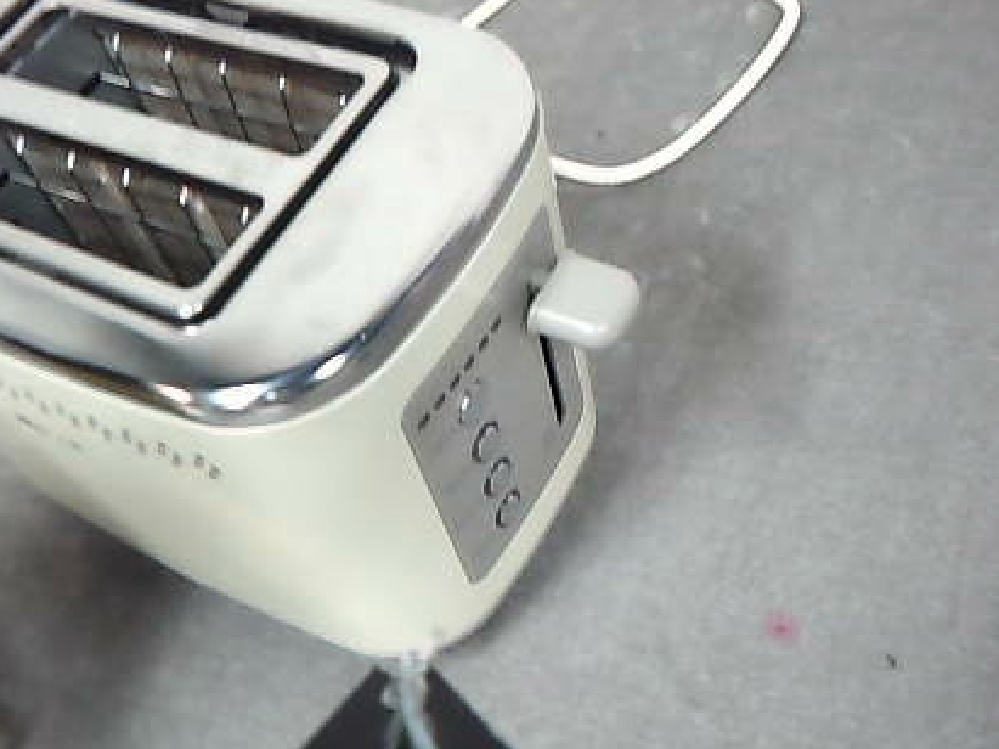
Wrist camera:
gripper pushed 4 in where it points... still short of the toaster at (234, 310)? Yes.
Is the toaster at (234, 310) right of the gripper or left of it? left
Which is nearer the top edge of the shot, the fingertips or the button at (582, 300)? The button at (582, 300).
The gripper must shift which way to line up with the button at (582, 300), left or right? right
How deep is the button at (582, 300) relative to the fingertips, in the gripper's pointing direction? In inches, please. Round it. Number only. 8
